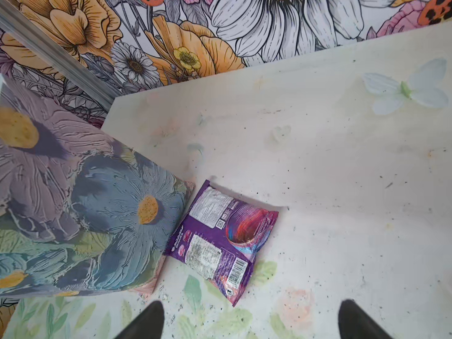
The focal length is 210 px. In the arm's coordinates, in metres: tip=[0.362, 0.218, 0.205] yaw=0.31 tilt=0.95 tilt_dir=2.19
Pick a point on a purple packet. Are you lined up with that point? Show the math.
Purple packet: at (219, 237)
Spot straight below the gripper: (310, 298)
Offset right in the image ≈ -0.117 m
Offset up in the image ≈ 0.076 m
Image right, in the arm's axes = (cos(yaw), sin(yaw)) = (cos(0.31), sin(0.31)) = (0.952, 0.305)
Image up, in the arm's axes = (-sin(yaw), cos(yaw)) = (-0.305, 0.952)
Move = offset right * image right + offset up * image up = -0.117 * (0.952, 0.305) + 0.076 * (-0.305, 0.952) = (-0.135, 0.037) m
New position = tip + move = (0.362, 0.218) + (-0.135, 0.037) = (0.227, 0.255) m
Distance to move = sqrt((-0.135)^2 + 0.037^2) = 0.140 m
Lined up (within 0.02 m)? 0.140 >= 0.02, so no
